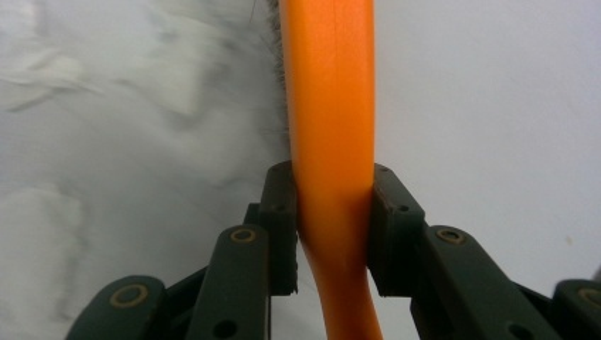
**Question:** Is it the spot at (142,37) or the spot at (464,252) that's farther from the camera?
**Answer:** the spot at (142,37)

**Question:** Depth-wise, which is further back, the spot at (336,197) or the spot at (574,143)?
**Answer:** the spot at (574,143)

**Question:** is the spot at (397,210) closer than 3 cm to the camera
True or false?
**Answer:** false

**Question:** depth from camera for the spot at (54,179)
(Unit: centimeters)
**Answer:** 13.1 cm

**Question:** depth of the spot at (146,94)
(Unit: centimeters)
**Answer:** 13.6 cm

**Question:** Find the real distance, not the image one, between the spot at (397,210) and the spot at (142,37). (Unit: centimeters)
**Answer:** 12.8 cm

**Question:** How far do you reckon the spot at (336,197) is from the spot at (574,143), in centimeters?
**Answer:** 18.7 cm

